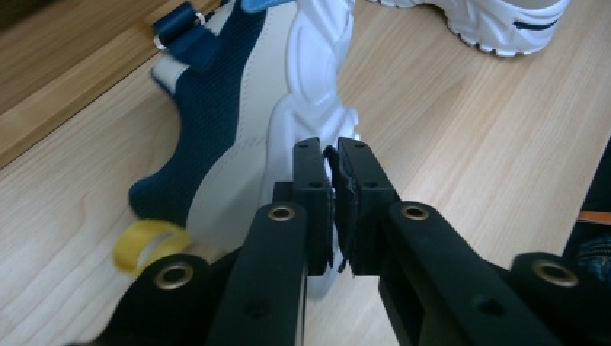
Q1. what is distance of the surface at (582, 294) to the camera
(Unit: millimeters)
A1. 56 millimeters.

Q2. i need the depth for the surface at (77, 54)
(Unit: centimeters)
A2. 21.2 centimeters.

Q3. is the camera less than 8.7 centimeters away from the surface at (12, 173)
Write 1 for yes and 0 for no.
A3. 0

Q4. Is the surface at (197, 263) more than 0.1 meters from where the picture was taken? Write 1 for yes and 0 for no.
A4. 0

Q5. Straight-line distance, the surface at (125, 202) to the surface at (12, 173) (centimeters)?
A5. 6.6 centimeters.

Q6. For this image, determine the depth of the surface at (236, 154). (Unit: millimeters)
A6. 122 millimeters.

